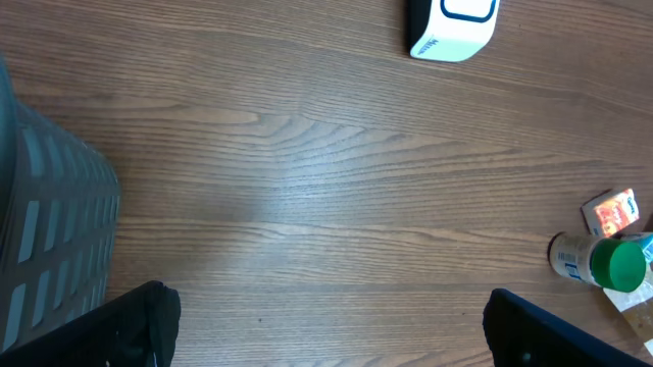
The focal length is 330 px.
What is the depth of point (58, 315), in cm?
18.7
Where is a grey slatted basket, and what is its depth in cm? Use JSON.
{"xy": [59, 188], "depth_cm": 17.4}
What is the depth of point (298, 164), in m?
0.388
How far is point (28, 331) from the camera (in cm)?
15.0
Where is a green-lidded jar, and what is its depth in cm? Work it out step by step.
Location: (604, 261)
Opposite edges: (593, 283), (600, 239)
Apparent size = sqrt((600 - 593)^2 + (283 - 239)^2) = 45 px
Real size: about 5.9 cm
Depth = focal length * real size / apparent size = 330 * 5.9 / 45 = 43.3 cm
